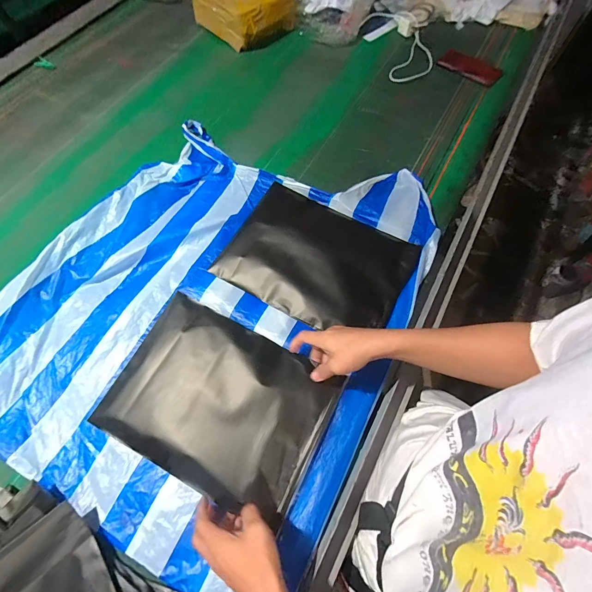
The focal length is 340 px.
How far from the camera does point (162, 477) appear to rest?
0.51m

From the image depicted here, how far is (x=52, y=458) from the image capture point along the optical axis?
0.52 m

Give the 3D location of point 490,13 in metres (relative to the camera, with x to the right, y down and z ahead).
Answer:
(0.561, -0.814, 0.971)

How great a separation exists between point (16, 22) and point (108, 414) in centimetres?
151.3

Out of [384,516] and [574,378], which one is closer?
[574,378]

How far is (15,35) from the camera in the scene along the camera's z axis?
119.8cm

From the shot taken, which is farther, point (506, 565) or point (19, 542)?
point (19, 542)

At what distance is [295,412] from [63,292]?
0.48 m

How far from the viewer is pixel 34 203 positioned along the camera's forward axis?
0.77 metres

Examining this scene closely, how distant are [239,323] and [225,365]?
3.27 inches

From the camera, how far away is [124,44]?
960 mm

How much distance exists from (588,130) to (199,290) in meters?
2.56

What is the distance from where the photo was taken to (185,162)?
2.388 feet

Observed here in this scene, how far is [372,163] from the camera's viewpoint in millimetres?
788

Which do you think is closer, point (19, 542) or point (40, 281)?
point (19, 542)

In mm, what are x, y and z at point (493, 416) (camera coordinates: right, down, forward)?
(191, 116, 326)

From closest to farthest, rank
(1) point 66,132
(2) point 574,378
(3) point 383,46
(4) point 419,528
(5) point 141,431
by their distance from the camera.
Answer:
(2) point 574,378
(4) point 419,528
(5) point 141,431
(1) point 66,132
(3) point 383,46

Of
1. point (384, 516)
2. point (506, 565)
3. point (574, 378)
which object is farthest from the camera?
point (384, 516)

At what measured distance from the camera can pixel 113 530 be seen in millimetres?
483

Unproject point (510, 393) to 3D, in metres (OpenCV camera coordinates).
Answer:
(0.200, 0.091, 0.315)

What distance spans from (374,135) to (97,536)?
92.5 cm

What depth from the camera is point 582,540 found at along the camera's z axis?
0.646ft

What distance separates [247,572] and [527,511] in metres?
0.31
